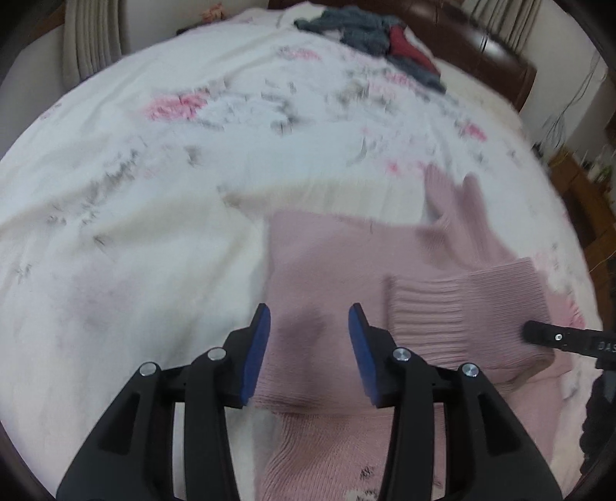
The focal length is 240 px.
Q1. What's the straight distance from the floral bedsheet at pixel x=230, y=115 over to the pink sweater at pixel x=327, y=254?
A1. ~230 mm

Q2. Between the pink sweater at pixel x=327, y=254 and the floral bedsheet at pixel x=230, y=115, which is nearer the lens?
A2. the pink sweater

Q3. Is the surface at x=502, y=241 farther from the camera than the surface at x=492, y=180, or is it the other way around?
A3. the surface at x=492, y=180

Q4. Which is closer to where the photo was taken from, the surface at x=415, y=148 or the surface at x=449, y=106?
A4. the surface at x=415, y=148

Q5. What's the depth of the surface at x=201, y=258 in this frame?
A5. ~158 mm

